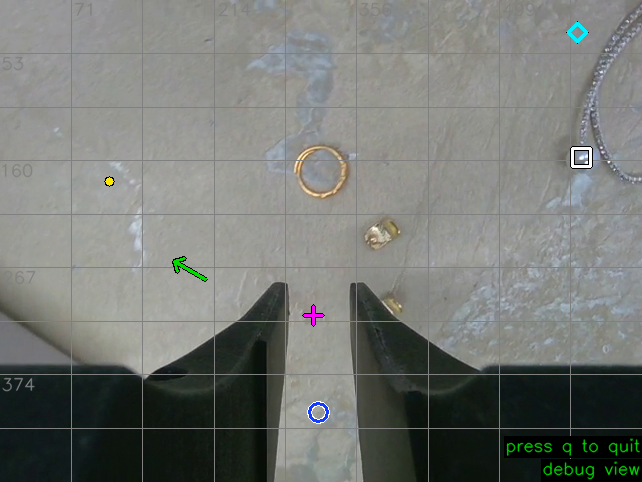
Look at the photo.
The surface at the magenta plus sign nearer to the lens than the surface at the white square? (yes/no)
No
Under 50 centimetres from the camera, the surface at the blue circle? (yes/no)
Yes
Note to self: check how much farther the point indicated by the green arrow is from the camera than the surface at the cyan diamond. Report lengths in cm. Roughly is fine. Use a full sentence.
Subtracting the depth of the surface at the cyan diamond from that of the point indicated by the green arrow gives 3 centimetres.
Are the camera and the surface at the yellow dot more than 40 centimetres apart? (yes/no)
No
